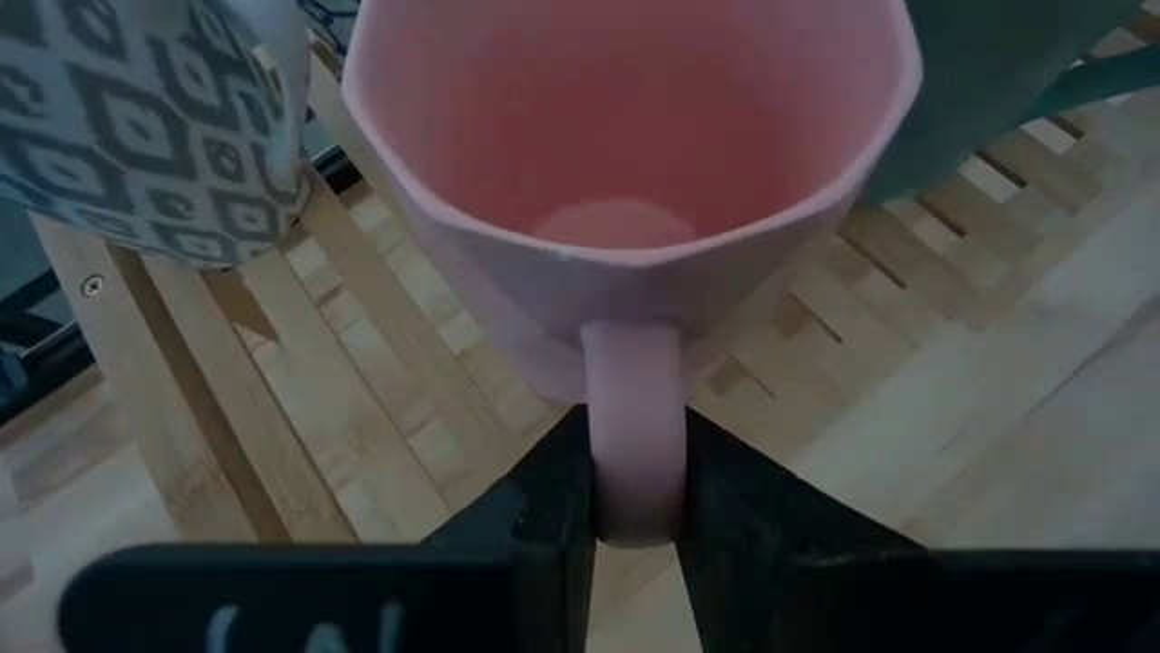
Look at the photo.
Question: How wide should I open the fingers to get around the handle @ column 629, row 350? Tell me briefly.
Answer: Around 1.4 centimeters, I'd say.

